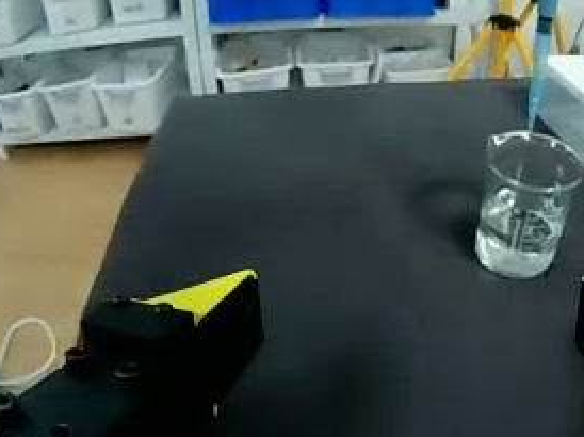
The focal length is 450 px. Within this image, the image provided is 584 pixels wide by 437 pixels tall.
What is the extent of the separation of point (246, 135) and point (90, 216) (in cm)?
137.6

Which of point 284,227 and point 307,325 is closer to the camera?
point 307,325

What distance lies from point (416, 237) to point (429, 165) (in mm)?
96

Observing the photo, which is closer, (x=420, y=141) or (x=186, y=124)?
(x=420, y=141)

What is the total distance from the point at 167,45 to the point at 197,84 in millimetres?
346

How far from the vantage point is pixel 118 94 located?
168.4cm

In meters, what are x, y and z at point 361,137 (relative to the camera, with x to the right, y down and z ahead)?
(0.068, -0.080, 0.434)

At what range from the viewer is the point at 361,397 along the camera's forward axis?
0.758ft

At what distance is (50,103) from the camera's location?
174.4 centimetres

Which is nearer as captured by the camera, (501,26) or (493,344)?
(493,344)

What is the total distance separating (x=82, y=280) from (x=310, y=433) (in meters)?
1.353

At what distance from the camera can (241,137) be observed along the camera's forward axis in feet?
1.471

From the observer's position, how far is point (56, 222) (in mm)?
1591

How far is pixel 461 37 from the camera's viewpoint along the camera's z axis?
75.90 inches

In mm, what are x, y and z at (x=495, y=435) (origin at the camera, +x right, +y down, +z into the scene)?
(94, 119, 198)

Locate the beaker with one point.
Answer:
(527, 203)

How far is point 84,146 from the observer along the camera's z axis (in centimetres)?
201.3

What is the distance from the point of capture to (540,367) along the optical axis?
222mm
